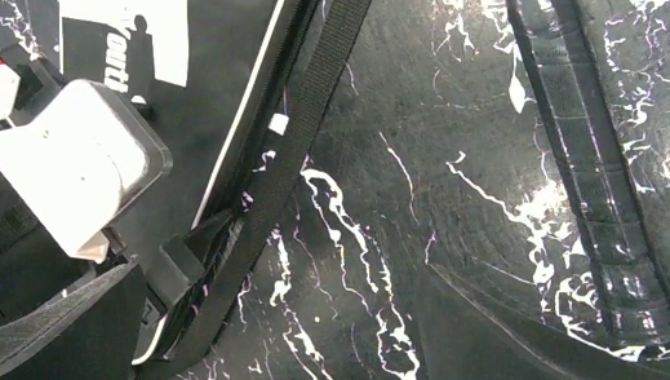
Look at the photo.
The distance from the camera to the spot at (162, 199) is 36 centimetres.
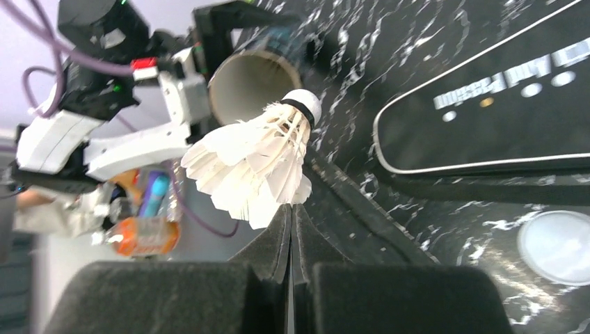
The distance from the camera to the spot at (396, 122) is 39 centimetres.
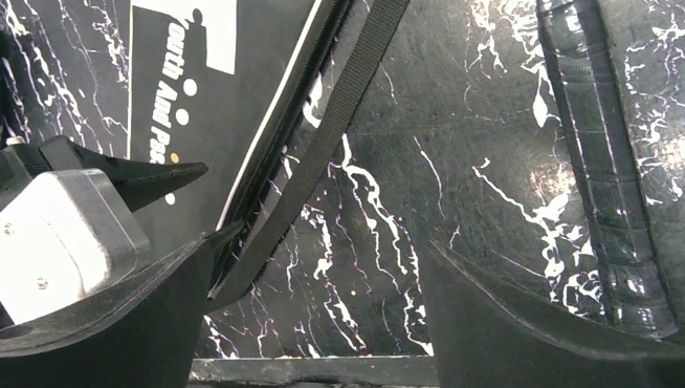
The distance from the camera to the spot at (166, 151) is 37 centimetres.
